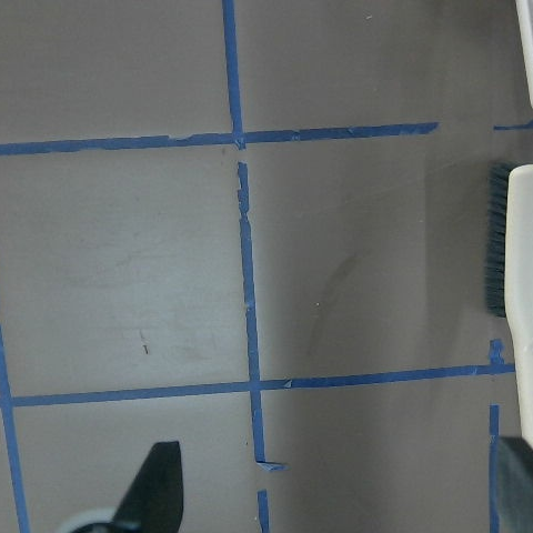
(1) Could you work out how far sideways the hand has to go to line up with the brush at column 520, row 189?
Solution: Just about 17.7 cm to the right.
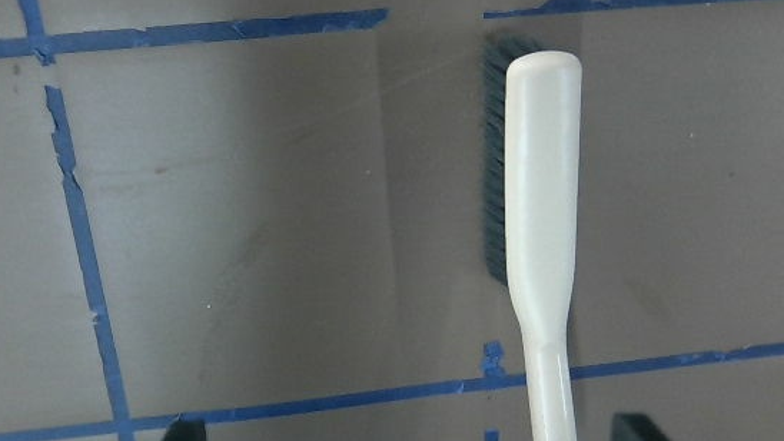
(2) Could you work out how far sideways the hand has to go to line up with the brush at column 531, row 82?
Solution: Just about 7.4 cm to the right.
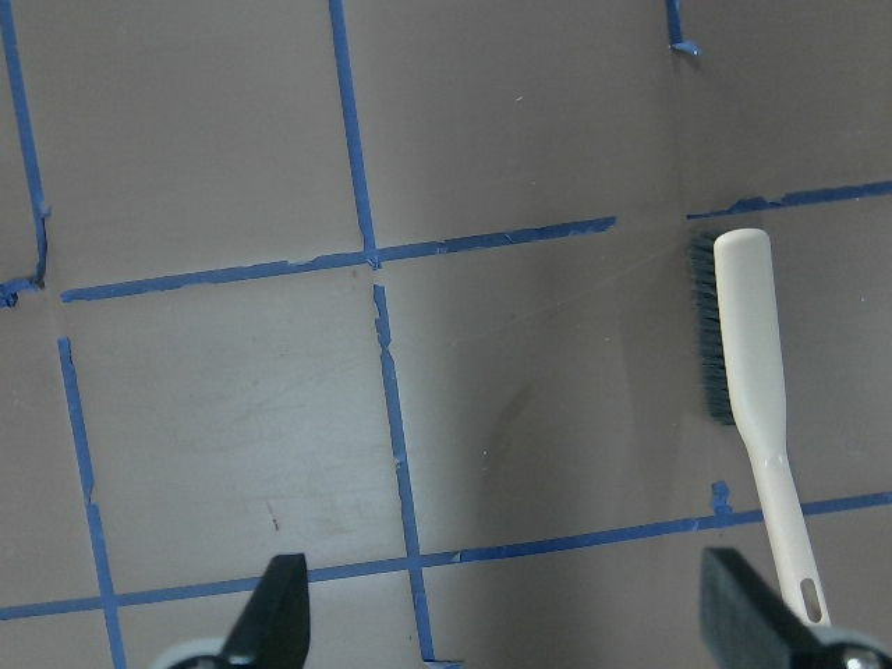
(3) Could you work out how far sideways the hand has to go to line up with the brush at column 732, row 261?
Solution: Just about 17.6 cm to the right.
